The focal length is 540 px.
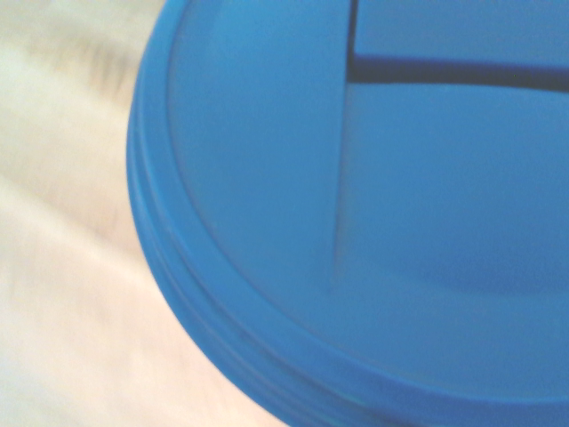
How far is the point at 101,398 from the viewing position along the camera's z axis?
1.200 ft

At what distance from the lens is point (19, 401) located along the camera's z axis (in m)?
0.36

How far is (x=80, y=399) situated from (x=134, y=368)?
39 mm

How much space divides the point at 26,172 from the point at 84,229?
66mm

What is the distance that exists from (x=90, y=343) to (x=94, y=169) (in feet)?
0.42

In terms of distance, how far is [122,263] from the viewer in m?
0.39

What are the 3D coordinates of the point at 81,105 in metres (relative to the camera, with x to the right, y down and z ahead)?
(-0.162, -0.082, 0.430)

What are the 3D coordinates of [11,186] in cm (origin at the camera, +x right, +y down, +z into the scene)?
(-20.7, -1.7, 41.0)

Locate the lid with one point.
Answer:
[373,223]

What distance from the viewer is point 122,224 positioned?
15.80 inches

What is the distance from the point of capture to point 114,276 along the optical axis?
0.39 meters

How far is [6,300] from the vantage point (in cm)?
38.6

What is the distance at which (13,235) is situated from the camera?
0.40 metres

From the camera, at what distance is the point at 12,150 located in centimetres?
41.8

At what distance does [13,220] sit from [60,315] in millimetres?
81
